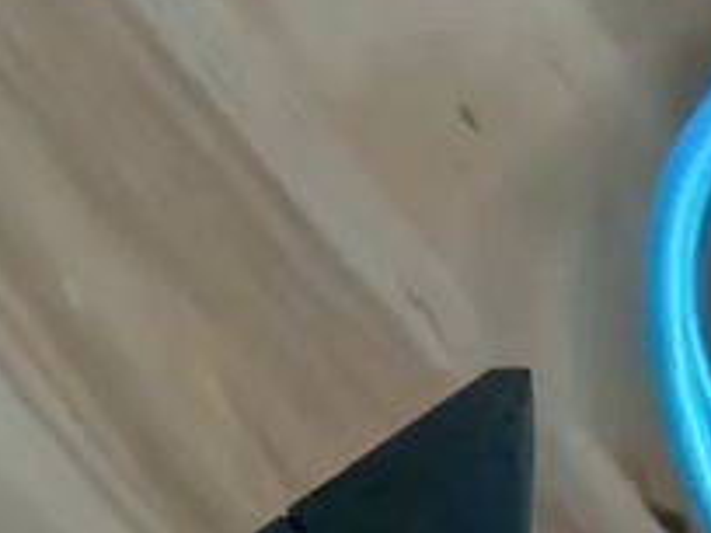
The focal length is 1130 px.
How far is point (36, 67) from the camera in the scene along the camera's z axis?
0.683 ft

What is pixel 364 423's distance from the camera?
21.0cm

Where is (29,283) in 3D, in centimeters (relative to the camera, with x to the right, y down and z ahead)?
(-5.5, 0.3, 22.0)

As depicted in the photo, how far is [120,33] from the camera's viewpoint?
0.202m

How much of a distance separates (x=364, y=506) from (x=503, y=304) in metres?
0.121

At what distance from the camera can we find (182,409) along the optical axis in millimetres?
219

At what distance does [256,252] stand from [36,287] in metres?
0.040

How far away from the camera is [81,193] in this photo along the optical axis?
0.212m

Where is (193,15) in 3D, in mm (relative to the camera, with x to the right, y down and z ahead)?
(-25, -42, 198)

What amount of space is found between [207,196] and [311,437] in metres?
0.047

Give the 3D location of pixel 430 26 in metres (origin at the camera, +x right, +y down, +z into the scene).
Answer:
(0.012, -0.039, 0.187)

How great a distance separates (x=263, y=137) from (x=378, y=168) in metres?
0.020

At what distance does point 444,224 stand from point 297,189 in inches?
1.00

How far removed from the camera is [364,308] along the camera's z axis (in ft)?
0.669

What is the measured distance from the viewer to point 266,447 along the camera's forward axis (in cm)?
21.6

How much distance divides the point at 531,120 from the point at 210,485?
0.296ft

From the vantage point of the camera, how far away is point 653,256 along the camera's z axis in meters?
0.171

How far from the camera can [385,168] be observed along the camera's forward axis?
7.72 inches
